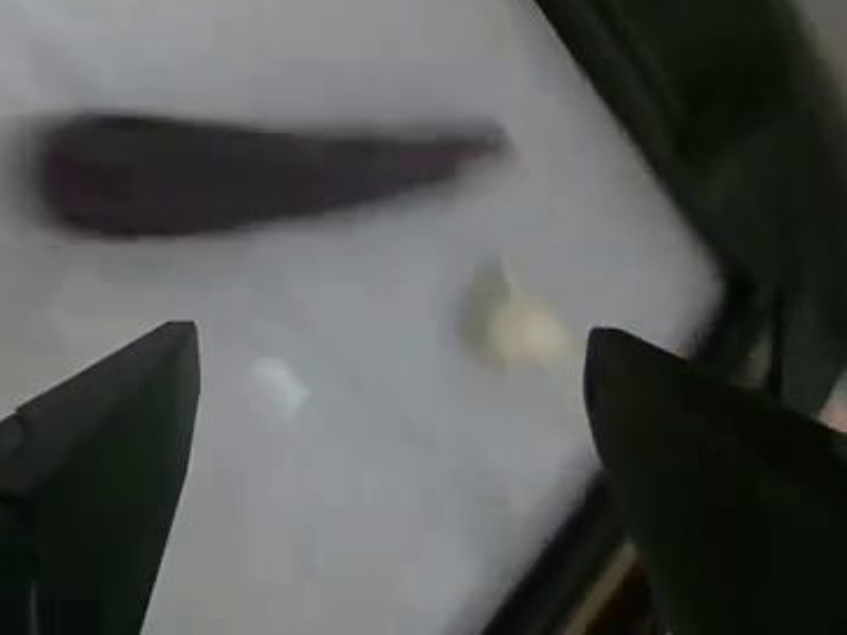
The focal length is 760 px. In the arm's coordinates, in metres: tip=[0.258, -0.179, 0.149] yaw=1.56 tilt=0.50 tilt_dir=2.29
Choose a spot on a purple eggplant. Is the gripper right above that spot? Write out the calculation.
Purple eggplant: pixel (141, 178)
Where the gripper would land: (180, 259)
Gap right in the picture ≈ -0.017 m
Gap up in the picture ≈ 0.027 m
Picture right, in the arm's axes = (cos(yaw), sin(yaw)) = (cos(1.56), sin(1.56)) = (0.011, 1.000)
Picture up, in the arm's axes = (-sin(yaw), cos(yaw)) = (-1.000, 0.011)
Move = gap right × picture right + gap up × picture up = -0.017 × (0.011, 1.000) + 0.027 × (-1.000, 0.011) = (-0.027, -0.017) m
Goal = tip + move = (0.258, -0.179) + (-0.027, -0.017) = (0.231, -0.196) m
Length of the move = √((-0.027)² + (-0.017)²) = 0.032 m
Lined up (within 0.02 m)? 0.032 ≥ 0.02, so no
